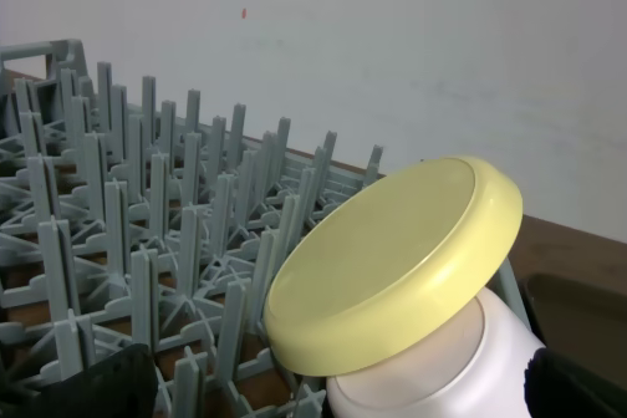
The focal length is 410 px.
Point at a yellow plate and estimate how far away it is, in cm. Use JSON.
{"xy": [402, 255], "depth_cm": 20.3}
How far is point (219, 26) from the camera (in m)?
0.538
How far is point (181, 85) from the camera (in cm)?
58.0
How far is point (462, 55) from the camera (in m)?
0.527
